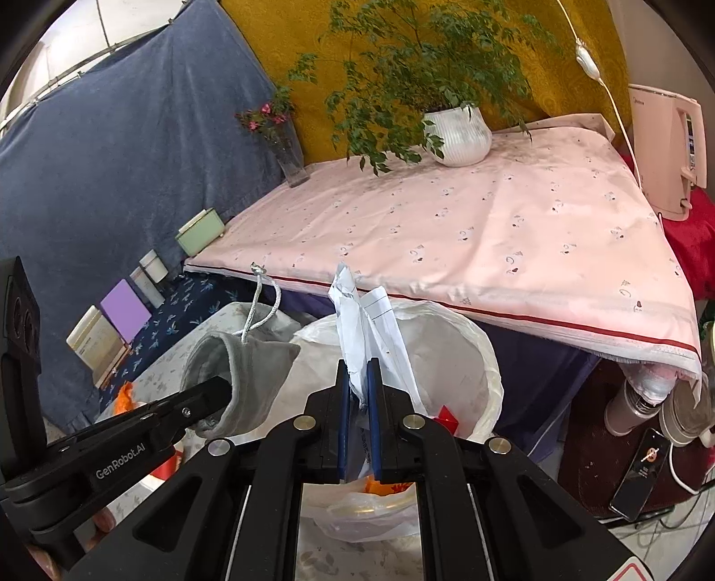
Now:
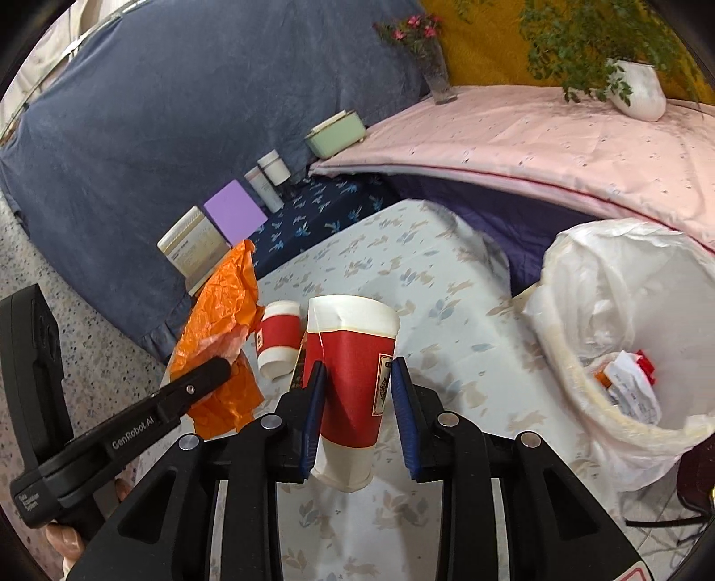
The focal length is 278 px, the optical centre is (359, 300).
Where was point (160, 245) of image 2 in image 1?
[69, 340]
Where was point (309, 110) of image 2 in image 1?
[179, 208]
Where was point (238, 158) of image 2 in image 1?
[124, 259]
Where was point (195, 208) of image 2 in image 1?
[93, 307]
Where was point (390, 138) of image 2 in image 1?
[239, 235]
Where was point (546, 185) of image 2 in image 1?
[309, 283]
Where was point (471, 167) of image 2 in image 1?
[265, 273]
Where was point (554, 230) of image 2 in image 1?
hidden
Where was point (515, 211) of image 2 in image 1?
hidden
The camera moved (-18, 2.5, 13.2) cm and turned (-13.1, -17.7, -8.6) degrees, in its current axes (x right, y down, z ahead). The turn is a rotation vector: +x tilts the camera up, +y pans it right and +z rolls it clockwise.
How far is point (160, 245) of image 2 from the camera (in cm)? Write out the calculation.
In image 1: (69, 340)
Lens distortion: too large to triangulate
Depth by eye ≈ 79.3 cm
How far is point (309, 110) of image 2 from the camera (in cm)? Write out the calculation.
In image 1: (179, 208)
Lens distortion: too large to triangulate
Depth by eye ≈ 85.7 cm
